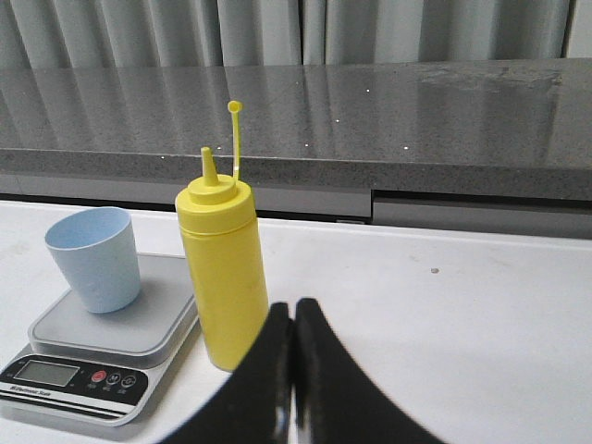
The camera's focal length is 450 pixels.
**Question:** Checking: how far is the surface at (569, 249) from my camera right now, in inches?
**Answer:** The camera is 21.2 in from the surface at (569, 249).

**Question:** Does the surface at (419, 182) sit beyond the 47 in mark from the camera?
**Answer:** nope

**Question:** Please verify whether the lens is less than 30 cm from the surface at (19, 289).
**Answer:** nope

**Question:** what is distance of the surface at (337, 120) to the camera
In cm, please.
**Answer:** It's 73.2 cm away.

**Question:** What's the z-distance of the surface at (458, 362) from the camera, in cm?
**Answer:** It's about 40.4 cm away.

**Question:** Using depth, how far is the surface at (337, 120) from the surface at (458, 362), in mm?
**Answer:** They're about 436 mm apart.

